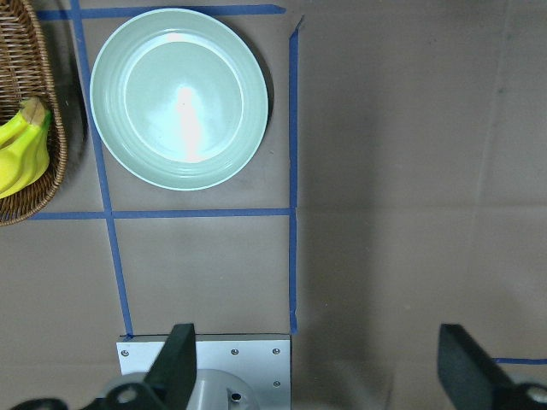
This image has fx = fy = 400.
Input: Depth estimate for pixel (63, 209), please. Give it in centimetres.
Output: 51.0 cm, roughly.
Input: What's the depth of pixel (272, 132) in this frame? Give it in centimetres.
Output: I'd say 48.1 cm.
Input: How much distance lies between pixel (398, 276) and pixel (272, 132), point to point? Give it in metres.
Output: Estimated: 0.263 m.
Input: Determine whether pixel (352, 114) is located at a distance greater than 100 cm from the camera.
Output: No
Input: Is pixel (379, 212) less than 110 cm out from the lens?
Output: Yes
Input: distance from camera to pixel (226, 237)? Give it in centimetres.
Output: 52.5 cm, roughly.
